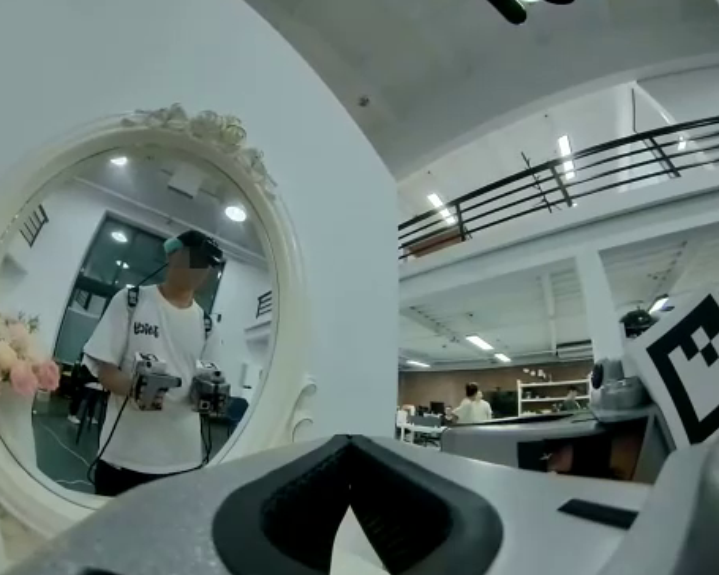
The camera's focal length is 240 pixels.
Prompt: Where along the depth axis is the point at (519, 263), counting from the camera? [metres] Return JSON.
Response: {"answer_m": 2.204}

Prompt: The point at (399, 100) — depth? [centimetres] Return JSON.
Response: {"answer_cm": 355.8}

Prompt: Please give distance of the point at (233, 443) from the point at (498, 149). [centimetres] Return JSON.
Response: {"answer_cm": 484.4}

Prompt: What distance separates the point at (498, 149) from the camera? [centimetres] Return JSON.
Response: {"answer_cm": 351.1}

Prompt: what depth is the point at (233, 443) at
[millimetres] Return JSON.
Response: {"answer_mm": 287}

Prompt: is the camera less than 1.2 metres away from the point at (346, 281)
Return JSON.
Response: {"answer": true}

